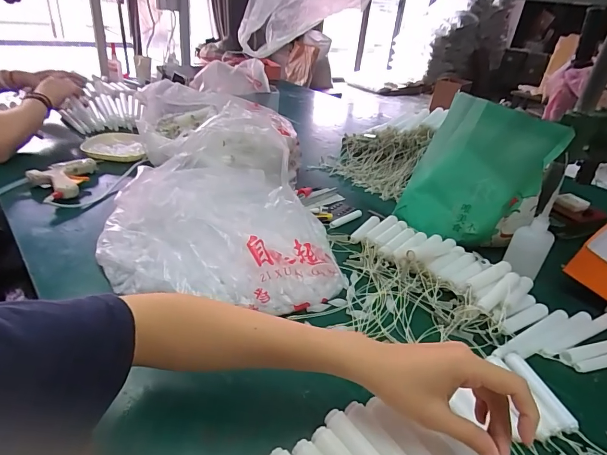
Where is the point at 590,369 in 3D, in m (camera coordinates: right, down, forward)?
(0.335, 0.166, 0.447)

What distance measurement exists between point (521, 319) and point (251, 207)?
0.39 m

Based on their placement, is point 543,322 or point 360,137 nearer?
point 543,322

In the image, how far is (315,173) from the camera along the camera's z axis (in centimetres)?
93.9

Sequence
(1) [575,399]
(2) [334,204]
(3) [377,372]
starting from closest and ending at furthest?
(3) [377,372]
(1) [575,399]
(2) [334,204]

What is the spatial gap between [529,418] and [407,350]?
0.09 m

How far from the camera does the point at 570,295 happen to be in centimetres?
55.1

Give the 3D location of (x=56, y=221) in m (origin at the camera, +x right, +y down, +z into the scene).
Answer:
(-0.409, -0.010, 0.635)

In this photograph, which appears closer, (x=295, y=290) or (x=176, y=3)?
(x=295, y=290)

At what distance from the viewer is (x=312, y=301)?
500 mm

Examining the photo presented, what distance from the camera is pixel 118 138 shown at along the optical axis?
953 mm

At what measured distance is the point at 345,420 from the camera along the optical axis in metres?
0.33

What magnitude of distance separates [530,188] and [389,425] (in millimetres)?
430

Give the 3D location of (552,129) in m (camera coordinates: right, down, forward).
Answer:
(0.318, -0.125, 0.489)

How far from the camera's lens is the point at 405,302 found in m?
0.52

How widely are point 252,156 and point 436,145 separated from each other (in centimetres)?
33.7

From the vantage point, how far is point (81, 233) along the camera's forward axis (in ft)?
1.95

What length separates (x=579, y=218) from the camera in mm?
732

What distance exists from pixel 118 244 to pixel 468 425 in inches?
18.21

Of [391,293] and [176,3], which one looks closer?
[391,293]

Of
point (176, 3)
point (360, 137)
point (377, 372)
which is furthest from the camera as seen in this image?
point (176, 3)

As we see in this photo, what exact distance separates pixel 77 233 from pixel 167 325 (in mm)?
365

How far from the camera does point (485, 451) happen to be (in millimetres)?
280
